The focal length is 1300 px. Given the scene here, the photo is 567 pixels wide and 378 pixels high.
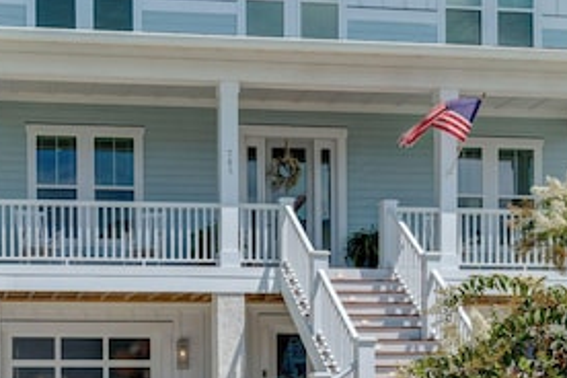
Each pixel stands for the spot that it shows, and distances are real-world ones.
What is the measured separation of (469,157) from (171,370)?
5832 millimetres

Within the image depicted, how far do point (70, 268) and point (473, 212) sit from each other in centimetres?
564

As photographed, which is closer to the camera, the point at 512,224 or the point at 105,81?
the point at 512,224

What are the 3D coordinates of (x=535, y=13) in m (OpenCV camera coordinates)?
(4.01, -2.81, 20.49)

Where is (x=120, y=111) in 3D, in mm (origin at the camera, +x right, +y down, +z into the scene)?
(-2493, -1184, 20230)

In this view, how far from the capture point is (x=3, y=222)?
1797 centimetres

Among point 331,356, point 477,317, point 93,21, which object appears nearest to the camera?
point 477,317

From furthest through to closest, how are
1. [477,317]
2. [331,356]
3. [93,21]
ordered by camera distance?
[93,21] → [331,356] → [477,317]

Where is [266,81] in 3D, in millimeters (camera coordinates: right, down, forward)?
(-238, -1490, 18037)

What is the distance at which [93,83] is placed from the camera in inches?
730

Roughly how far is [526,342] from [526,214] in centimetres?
106

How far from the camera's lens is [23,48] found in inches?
686

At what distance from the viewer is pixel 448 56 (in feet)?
59.5

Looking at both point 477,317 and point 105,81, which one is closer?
point 477,317

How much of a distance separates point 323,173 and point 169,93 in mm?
2793

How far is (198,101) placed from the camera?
20.1 meters

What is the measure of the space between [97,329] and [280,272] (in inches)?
140

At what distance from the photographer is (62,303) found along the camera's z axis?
19777 mm

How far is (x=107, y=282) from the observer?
1786cm

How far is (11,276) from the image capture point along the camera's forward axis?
17.6 metres

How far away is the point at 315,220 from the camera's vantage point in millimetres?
20622

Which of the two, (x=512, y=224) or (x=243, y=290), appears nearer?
(x=512, y=224)

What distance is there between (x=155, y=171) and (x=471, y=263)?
5.13 metres
